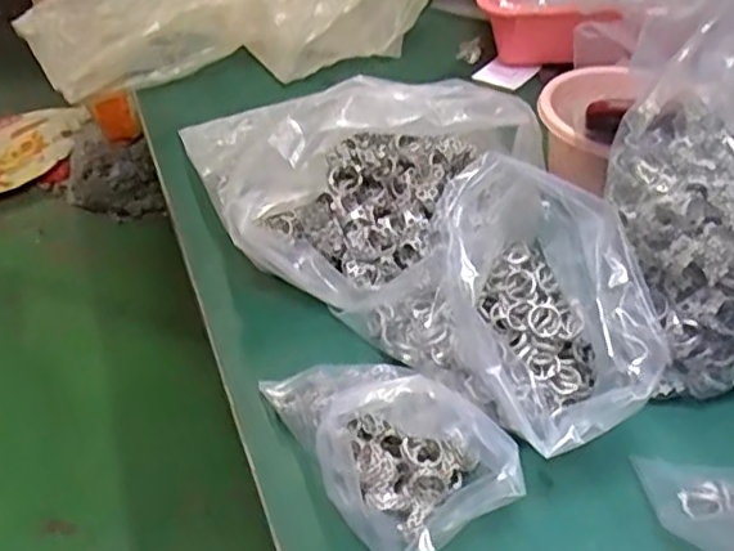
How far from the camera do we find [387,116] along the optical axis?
1.588ft

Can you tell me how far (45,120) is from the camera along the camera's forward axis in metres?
1.752

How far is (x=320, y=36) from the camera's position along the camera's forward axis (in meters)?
0.771

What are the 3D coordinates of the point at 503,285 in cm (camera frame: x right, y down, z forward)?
(8.6, 0.6, 47.4)

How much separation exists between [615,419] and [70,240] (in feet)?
4.892

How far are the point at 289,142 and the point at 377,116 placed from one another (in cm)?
5.9

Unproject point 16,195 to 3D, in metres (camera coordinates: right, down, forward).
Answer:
(-0.790, -0.181, 1.691)

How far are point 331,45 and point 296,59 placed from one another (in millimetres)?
43

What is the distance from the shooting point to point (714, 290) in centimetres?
43.2

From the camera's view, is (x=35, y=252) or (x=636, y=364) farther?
(x=35, y=252)

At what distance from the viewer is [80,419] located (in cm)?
136.9

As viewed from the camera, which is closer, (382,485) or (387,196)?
(382,485)

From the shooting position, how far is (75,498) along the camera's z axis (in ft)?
4.130

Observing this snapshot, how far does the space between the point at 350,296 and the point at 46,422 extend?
41.42 inches

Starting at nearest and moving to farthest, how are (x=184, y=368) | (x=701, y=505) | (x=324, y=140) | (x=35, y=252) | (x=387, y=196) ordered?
(x=701, y=505) → (x=324, y=140) → (x=387, y=196) → (x=184, y=368) → (x=35, y=252)

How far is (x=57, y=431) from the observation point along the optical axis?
135.2 centimetres

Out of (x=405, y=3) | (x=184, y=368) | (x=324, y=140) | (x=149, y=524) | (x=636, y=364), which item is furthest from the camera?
(x=184, y=368)

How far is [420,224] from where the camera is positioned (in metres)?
0.524

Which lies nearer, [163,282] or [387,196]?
[387,196]

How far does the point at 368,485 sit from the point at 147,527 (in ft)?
3.058

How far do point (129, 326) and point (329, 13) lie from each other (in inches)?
36.16

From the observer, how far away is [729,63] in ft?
2.077

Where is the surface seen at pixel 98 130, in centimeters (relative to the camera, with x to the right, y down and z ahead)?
(-57.4, -30.9, 160.4)
